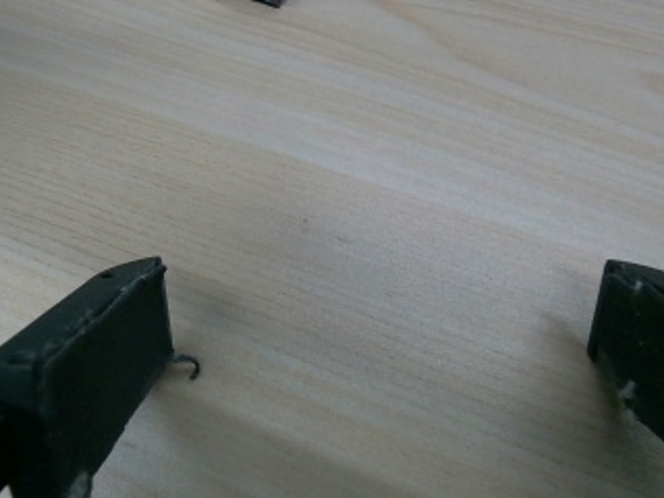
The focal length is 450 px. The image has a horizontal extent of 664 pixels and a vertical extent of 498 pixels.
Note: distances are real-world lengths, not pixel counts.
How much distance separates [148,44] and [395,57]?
80mm

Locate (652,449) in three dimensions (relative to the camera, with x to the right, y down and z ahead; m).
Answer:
(0.066, 0.041, 0.091)

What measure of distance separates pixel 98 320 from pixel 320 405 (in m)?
0.050

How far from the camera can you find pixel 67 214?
0.389ft

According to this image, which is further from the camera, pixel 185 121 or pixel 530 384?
pixel 185 121

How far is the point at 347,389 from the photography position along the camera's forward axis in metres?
0.099

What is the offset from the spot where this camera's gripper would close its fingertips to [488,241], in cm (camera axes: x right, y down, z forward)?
(3.0, -1.0, 0.2)

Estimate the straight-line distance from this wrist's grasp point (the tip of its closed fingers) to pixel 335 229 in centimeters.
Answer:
1.7

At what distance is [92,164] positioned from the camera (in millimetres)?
126

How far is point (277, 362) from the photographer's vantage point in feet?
0.333

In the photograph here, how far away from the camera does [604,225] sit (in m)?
0.116

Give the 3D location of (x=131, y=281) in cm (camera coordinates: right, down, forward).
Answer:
(-3.4, 0.5, 7.6)

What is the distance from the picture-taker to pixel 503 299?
107mm

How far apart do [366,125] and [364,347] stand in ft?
0.213

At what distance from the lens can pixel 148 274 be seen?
0.259ft

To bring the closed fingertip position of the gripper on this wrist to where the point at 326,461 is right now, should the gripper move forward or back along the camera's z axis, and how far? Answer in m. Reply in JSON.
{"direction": "back", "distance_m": 0.020}

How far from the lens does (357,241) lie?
0.114 m

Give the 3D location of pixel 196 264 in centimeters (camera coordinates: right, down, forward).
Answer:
(-3.4, 0.4, 11.2)

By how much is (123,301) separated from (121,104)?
0.087 meters

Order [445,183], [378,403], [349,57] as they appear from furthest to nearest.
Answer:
[349,57] > [445,183] > [378,403]

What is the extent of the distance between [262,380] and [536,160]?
94 millimetres

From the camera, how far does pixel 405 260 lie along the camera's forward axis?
0.368 ft

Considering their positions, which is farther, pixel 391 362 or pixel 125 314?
pixel 391 362

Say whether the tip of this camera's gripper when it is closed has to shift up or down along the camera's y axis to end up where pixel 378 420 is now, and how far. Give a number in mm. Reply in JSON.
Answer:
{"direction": "down", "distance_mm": 28}

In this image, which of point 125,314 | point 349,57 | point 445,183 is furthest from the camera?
point 349,57

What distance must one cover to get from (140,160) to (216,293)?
47mm

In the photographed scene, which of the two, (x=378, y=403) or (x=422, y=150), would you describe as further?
(x=422, y=150)
